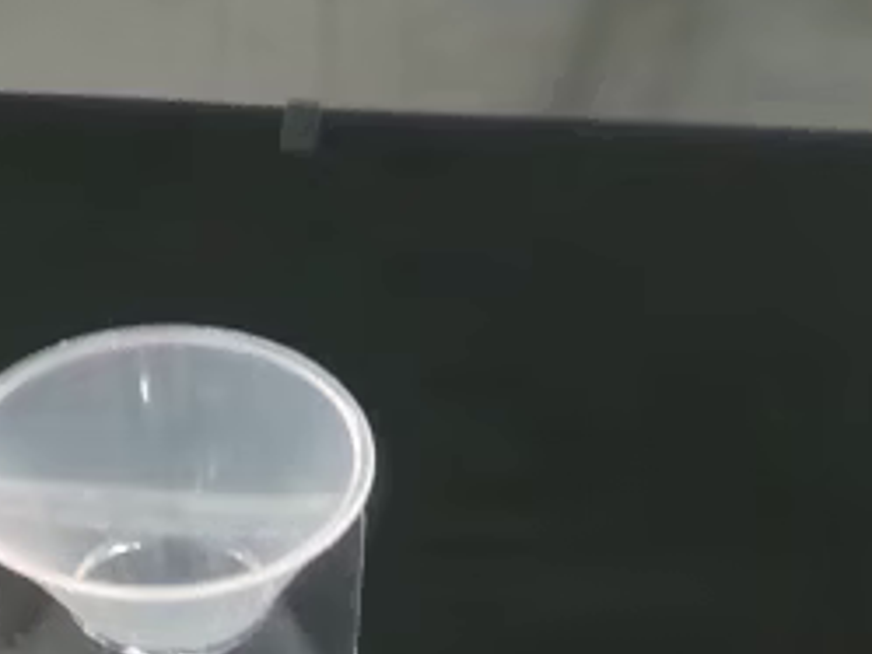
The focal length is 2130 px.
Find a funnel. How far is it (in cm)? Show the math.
Position in the image: (155, 491)
Opposite edges: (72, 614), (350, 396)
Size in pixels = √((350 - 72)² + (614 - 396)²) = 353 px
Actual size ≈ 7.7 cm
Depth = focal length · actual size / size in pixels = 2130 · 7.7 / 353 = 46.5 cm
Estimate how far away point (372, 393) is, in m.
0.857
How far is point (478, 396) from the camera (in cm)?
85.9
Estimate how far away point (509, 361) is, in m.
0.880
